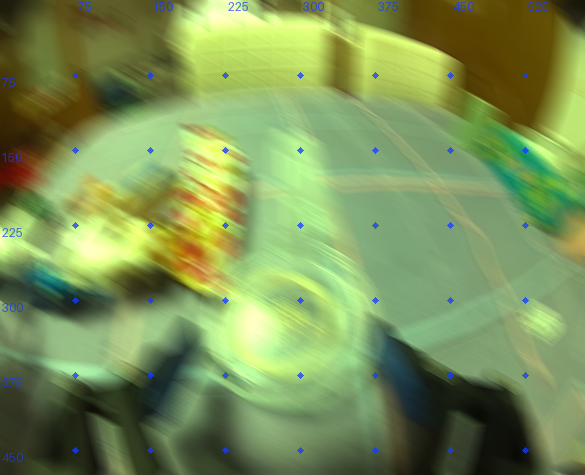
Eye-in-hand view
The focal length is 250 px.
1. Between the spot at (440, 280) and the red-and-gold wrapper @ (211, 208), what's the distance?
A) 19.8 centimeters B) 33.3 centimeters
A
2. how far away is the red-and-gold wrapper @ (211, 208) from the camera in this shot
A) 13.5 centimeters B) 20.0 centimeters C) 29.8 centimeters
B
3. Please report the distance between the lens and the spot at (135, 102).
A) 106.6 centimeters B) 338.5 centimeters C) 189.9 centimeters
C
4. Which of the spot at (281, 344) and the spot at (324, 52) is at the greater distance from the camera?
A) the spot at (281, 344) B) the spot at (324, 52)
B
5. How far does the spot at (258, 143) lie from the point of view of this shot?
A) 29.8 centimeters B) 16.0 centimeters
A
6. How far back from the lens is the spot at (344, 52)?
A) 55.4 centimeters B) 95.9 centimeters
A
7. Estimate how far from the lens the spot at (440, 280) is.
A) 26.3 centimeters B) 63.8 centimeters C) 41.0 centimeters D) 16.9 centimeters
D
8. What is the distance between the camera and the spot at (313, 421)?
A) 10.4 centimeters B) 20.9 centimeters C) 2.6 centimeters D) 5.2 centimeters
A
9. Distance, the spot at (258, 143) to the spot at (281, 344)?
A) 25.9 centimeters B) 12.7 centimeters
A
